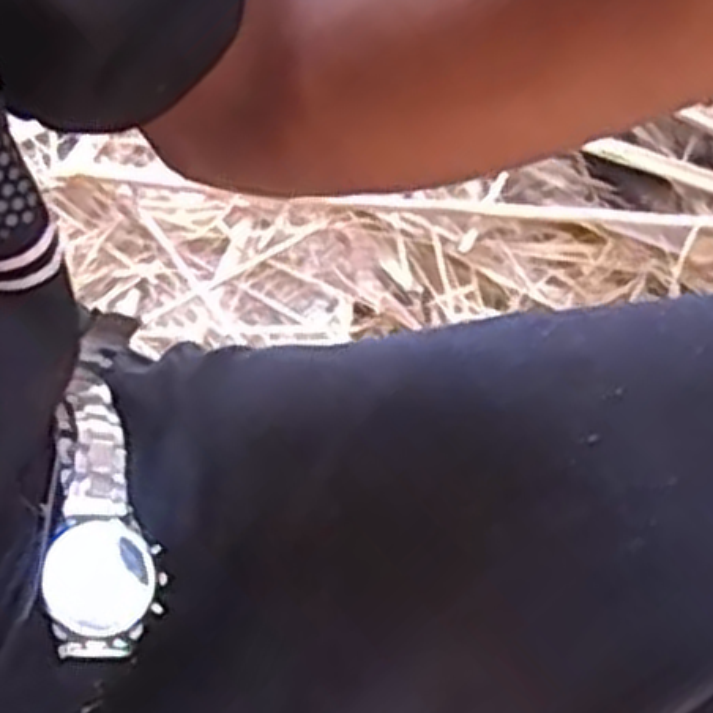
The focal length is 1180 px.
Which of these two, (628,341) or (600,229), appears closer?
(628,341)

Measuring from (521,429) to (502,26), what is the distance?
15.9cm

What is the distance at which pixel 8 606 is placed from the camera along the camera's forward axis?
1.170 ft

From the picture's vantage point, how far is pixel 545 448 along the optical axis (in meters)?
0.369

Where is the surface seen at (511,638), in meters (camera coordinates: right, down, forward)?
(0.044, 0.080, 0.348)

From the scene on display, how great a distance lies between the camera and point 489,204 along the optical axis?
0.971 metres

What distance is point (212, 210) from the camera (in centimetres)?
91.1

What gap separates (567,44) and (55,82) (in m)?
0.143

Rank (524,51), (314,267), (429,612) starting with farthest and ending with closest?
(314,267) > (429,612) > (524,51)

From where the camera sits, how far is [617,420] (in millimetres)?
368

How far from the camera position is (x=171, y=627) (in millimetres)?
379

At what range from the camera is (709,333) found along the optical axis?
0.377m

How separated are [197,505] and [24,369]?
74 mm

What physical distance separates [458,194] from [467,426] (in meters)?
0.613

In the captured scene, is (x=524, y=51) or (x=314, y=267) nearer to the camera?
(x=524, y=51)

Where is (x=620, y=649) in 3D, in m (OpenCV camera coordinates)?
(0.073, 0.082, 0.345)

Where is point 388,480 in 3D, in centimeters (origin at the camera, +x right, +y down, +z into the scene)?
(1.0, 3.8, 37.4)

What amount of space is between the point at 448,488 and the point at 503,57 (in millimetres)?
159

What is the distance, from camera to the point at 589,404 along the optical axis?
372 millimetres

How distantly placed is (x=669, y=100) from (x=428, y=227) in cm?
70.7

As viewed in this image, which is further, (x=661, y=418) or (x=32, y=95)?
(x=661, y=418)

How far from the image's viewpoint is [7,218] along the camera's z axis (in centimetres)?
33.5

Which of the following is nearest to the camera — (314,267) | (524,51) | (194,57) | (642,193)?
(524,51)
